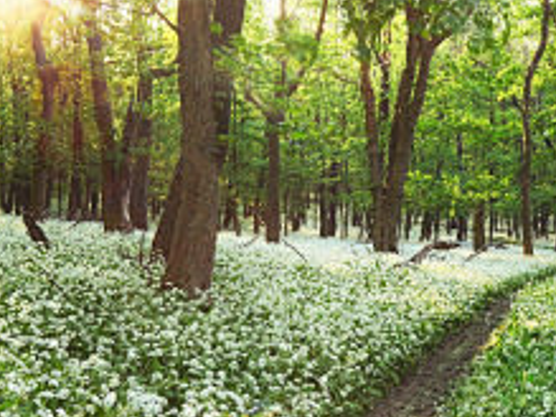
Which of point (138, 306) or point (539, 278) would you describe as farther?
point (539, 278)

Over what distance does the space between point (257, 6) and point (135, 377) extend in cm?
3901

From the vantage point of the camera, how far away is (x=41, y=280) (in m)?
12.7

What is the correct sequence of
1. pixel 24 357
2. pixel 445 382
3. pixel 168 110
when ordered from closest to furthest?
pixel 24 357 → pixel 445 382 → pixel 168 110

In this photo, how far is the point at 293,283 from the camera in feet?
50.6

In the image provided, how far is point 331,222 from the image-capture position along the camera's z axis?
51.9 meters

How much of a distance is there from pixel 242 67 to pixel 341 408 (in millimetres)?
6671

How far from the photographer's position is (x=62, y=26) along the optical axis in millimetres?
35870

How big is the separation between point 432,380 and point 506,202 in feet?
119

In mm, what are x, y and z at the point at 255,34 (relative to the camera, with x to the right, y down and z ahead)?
(-946, -8918, 39954)

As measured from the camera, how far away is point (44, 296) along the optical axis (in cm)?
1161

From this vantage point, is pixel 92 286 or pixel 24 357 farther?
pixel 92 286

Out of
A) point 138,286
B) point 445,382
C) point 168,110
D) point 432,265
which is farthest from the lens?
point 168,110

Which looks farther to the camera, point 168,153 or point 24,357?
point 168,153

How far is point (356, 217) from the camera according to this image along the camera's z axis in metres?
66.1

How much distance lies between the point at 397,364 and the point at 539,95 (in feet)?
121

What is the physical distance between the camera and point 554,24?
98.9 feet

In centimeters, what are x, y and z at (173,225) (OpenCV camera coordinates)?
(-181, 30, 1477)

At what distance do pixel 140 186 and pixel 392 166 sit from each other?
28.2 ft

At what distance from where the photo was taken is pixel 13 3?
25980 mm

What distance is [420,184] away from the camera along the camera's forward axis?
1679 inches

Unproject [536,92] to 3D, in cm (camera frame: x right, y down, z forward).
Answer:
(1486, -663, 4195)

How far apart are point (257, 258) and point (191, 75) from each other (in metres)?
8.07
